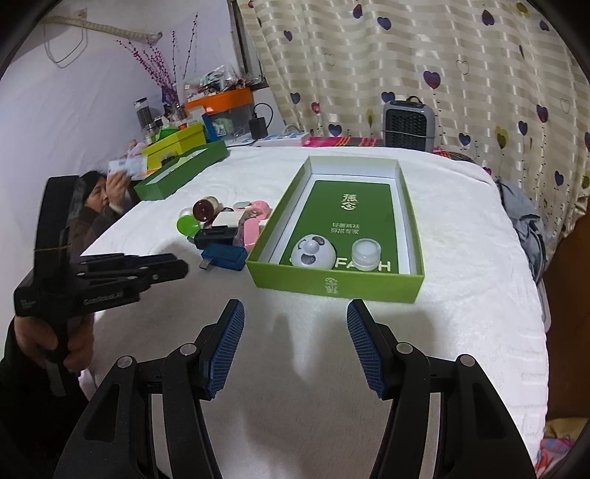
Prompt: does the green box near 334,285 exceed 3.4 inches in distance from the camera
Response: yes

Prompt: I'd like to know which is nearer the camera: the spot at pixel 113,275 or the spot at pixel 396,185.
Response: The spot at pixel 113,275 sits closer.

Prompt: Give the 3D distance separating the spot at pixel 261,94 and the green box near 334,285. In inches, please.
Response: 37.9 inches or so.

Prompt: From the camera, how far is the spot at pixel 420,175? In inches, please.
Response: That's 13.0 inches.

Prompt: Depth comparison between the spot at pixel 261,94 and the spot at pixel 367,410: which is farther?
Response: Probably the spot at pixel 261,94.

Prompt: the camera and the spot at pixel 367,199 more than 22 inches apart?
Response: no

